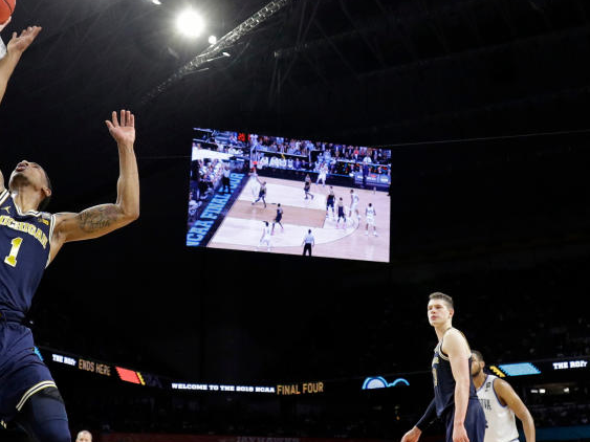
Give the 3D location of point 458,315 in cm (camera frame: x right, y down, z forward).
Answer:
(556, 324, 3269)

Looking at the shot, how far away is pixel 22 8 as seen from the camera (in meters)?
20.3

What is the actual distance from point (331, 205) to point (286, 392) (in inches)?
416

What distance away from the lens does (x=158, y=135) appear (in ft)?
90.3

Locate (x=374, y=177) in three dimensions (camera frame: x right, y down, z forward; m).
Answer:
(2.10, -1.15, 25.32)

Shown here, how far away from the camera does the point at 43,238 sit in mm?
4508

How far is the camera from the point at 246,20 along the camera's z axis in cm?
2196

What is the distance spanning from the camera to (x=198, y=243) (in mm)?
23835

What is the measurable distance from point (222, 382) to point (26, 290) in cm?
2825

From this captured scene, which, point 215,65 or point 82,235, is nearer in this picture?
point 82,235

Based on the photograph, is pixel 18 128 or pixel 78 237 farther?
pixel 18 128

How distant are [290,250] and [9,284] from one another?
19.9 m

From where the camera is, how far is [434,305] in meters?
6.92

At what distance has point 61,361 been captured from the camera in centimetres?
2620

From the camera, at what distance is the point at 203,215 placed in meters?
23.7

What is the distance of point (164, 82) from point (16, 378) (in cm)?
2044

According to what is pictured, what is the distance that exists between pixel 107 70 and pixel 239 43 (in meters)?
3.33

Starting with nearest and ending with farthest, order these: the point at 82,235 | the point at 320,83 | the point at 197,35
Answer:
1. the point at 82,235
2. the point at 197,35
3. the point at 320,83

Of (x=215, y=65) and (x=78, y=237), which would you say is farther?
(x=215, y=65)

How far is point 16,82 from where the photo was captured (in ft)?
75.4

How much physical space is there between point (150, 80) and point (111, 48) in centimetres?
172

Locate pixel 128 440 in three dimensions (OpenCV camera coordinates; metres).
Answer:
(-5.45, 7.18, 30.78)

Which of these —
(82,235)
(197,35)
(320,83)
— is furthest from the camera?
(320,83)
